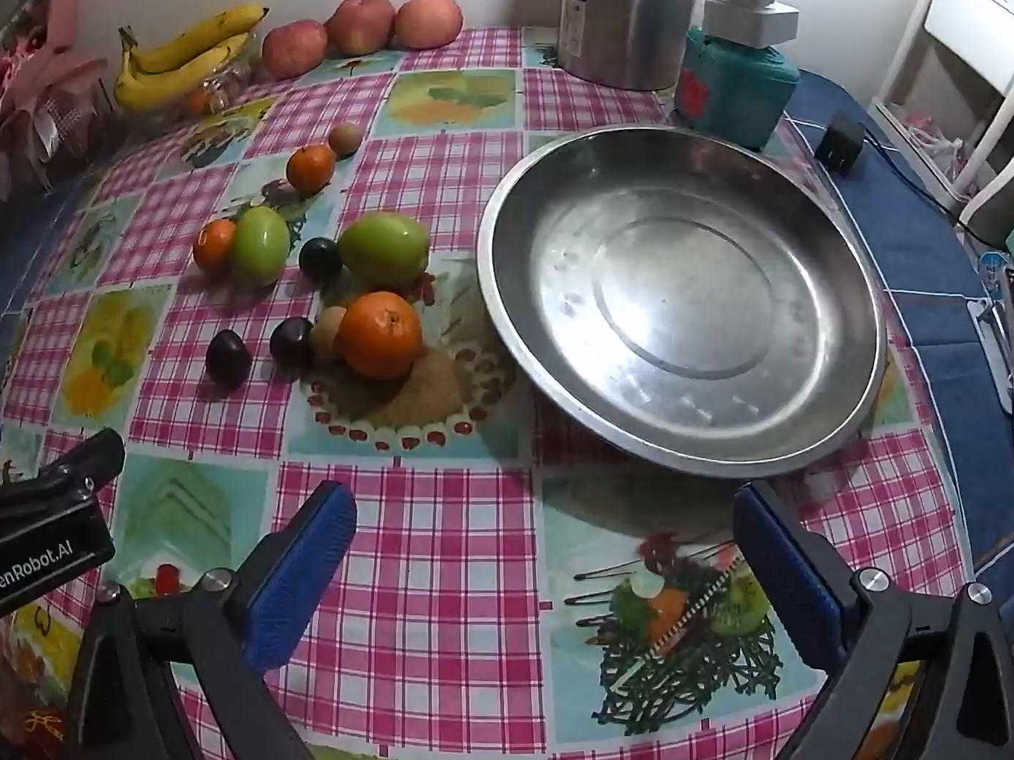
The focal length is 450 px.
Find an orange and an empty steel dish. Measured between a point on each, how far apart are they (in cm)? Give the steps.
Orange: at (381, 334), depth ≈ 18.6 cm
Empty steel dish: at (678, 293), depth ≈ 24.3 cm
Offset in the image plane ≈ 15.0 cm
Depth offset = 24.3 − 18.6 = 5.7 cm
Straight-line distance = √(offset in the image plane² + depth offset²) = √(15.0² + 5.7²) = 16.0 cm
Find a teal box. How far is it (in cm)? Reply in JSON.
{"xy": [731, 82], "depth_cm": 26.0}
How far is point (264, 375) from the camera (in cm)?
20.6
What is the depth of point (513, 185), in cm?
23.1
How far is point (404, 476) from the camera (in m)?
0.187
